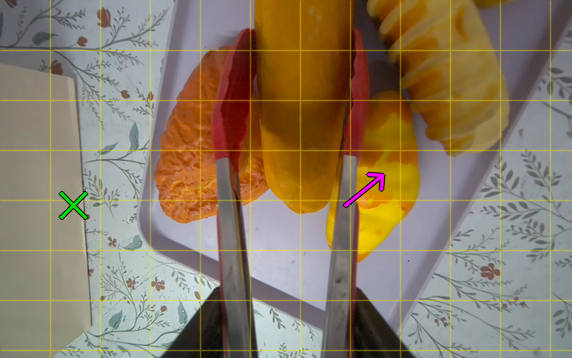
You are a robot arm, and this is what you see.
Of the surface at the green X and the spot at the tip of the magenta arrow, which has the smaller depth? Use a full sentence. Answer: When the surface at the green X and the spot at the tip of the magenta arrow are compared by distance to the camera, the closer is the spot at the tip of the magenta arrow.
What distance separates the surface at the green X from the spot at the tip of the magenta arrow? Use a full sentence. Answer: Going straight from the surface at the green X to the spot at the tip of the magenta arrow covers 306 mm.
